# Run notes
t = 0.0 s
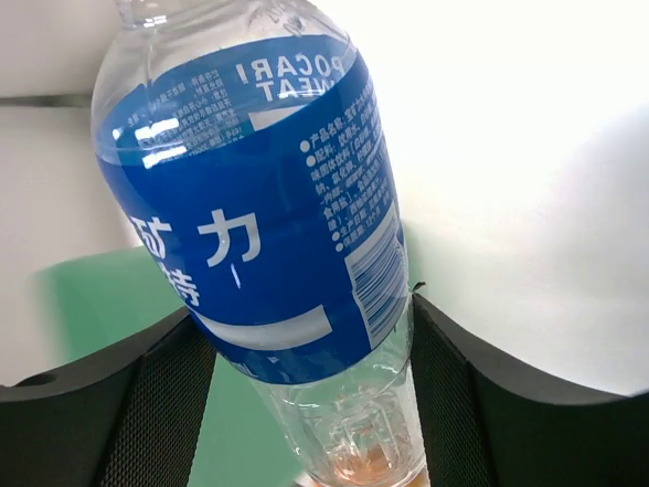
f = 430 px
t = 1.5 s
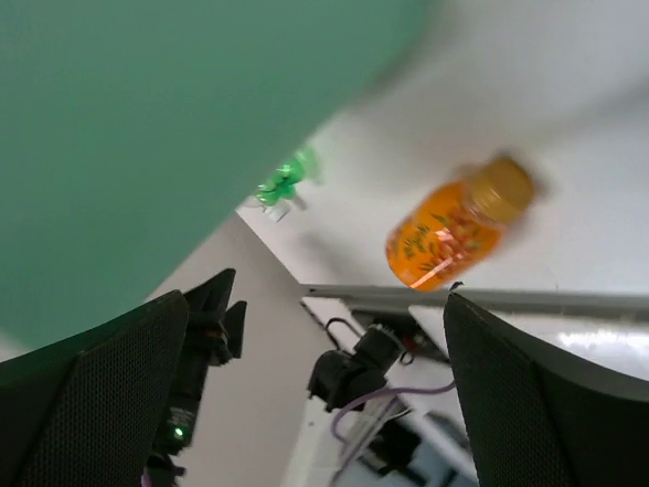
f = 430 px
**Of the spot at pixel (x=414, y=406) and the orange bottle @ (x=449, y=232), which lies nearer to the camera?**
Pretty sure it's the orange bottle @ (x=449, y=232).

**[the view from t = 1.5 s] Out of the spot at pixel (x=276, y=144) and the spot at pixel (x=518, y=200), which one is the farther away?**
The spot at pixel (x=518, y=200).

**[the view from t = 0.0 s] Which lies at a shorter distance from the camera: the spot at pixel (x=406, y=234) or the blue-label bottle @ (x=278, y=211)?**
The blue-label bottle @ (x=278, y=211) is the nearer one.

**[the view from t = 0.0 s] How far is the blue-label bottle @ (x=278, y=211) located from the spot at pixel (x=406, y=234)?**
My estimate is 35.2 cm.

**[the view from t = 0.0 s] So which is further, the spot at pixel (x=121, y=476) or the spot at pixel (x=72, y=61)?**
It's the spot at pixel (x=72, y=61).

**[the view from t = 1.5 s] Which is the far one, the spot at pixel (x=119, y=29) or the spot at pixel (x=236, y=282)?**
The spot at pixel (x=236, y=282), I'd say.

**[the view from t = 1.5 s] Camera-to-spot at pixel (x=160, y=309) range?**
12.8 cm from the camera.

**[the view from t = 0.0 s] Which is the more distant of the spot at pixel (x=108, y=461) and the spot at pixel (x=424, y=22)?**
The spot at pixel (x=424, y=22) is further away.

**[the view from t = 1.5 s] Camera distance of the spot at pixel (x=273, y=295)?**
About 94.1 cm.

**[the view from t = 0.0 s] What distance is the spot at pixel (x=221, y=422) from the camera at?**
Roughly 24.9 cm.

